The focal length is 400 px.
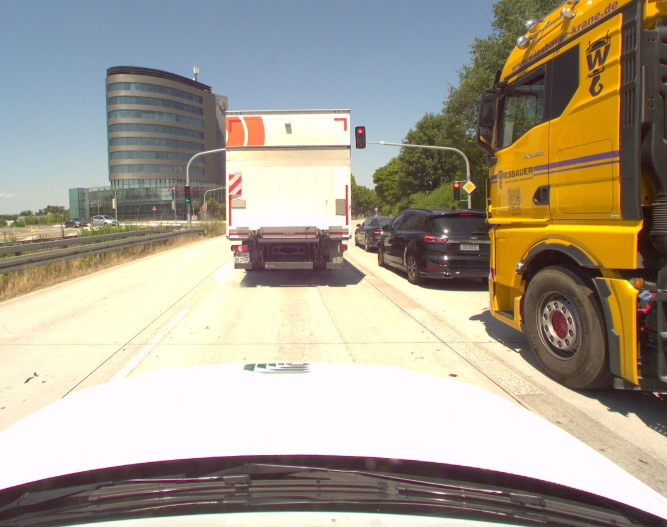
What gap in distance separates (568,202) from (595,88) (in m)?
0.95

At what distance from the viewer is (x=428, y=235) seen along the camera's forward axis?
8580 mm

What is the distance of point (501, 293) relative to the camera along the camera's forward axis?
5.29 meters

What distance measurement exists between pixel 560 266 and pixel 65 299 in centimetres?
756

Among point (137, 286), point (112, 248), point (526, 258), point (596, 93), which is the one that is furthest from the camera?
point (112, 248)

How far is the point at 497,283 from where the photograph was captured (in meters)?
5.25

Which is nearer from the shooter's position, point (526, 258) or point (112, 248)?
point (526, 258)

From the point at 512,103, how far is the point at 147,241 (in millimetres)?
14692

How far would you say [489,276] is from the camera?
209 inches

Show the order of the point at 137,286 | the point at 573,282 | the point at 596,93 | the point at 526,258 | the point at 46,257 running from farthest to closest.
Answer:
1. the point at 46,257
2. the point at 137,286
3. the point at 526,258
4. the point at 573,282
5. the point at 596,93

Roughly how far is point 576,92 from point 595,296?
1.69 meters

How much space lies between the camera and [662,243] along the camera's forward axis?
130 inches

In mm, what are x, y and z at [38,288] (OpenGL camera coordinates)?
(-6341, -559, -7922)

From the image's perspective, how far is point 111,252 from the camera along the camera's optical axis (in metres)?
13.8

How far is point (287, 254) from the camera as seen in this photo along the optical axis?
341 inches

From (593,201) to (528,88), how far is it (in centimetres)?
147

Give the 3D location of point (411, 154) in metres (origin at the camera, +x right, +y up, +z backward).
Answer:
(9.05, 13.26, -50.02)

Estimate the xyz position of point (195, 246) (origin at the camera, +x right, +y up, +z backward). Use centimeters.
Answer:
(-673, 80, -1864)

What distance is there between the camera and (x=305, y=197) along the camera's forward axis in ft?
27.2

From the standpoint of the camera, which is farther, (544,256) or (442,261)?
(442,261)

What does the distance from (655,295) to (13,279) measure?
996cm

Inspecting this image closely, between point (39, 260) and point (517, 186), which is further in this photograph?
point (39, 260)

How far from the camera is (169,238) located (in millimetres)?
18609
